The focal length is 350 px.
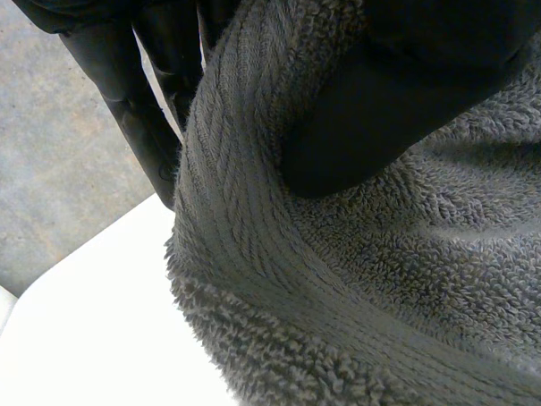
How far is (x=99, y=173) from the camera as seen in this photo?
0.571 metres

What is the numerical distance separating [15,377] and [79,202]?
0.273m

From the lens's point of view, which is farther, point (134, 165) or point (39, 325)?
point (134, 165)

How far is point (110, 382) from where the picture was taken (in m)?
0.305

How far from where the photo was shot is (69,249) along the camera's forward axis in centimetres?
58.3

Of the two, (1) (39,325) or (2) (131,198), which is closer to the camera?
(1) (39,325)

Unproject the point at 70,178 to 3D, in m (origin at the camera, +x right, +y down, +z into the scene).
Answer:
(-0.316, -0.039, 0.556)

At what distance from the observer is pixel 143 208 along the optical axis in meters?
0.584

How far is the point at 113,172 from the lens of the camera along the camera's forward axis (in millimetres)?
578

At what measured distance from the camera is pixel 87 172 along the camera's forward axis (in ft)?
1.845

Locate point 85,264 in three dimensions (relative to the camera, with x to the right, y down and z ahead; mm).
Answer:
(-278, 92, 527)

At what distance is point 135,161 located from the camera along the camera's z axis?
58.7cm

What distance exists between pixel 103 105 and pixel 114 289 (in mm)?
289

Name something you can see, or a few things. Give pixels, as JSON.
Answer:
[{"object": "towel", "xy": [392, 285]}]

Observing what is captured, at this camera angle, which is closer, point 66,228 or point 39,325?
point 39,325

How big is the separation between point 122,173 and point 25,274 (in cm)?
22.3

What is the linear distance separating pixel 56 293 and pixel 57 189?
0.164m

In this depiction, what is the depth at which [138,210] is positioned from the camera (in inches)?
23.21
